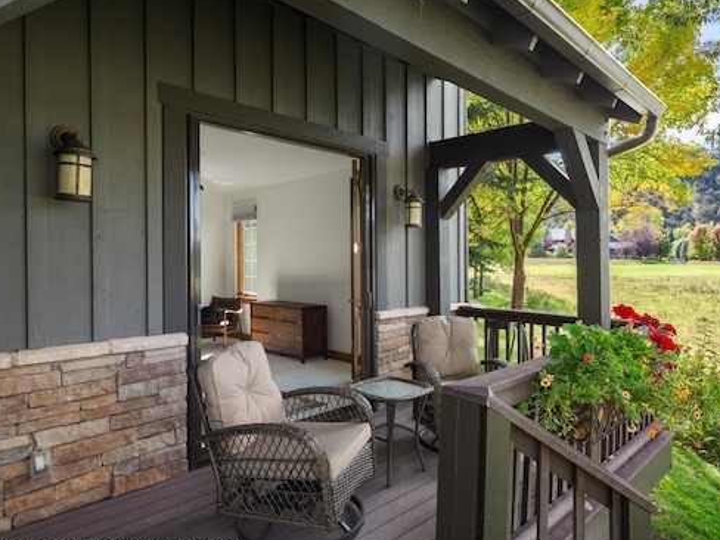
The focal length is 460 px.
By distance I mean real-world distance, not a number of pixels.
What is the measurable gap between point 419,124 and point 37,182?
3470 mm

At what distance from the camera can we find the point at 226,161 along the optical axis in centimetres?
633

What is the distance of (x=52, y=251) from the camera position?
2670mm

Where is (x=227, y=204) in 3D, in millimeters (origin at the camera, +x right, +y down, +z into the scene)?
(-2495, -1259, 8885)

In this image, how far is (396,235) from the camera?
4.62 metres

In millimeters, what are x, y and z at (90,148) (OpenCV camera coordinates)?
(-1579, -720, 2790)

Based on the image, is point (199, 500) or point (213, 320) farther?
point (213, 320)

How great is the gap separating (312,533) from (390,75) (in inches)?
157

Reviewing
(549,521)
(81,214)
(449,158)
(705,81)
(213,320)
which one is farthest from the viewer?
(213,320)

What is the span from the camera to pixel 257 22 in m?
3.49

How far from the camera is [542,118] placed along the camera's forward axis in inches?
123

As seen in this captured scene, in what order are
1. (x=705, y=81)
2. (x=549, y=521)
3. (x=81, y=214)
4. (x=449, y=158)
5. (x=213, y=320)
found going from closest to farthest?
(x=549, y=521)
(x=81, y=214)
(x=449, y=158)
(x=705, y=81)
(x=213, y=320)

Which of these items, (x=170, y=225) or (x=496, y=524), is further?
(x=170, y=225)

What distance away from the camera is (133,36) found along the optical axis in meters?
2.93

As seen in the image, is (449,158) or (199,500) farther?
(449,158)

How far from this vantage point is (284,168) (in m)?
6.68

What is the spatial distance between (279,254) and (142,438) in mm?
4892

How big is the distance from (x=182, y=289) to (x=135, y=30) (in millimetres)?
1661

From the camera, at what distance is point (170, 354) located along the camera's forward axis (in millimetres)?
3070

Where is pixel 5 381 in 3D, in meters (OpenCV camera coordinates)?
(-1.83, 0.57, 2.50)

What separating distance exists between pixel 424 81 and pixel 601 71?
2.39m

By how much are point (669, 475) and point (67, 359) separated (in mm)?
4561

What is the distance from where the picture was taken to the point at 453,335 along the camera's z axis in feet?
13.0
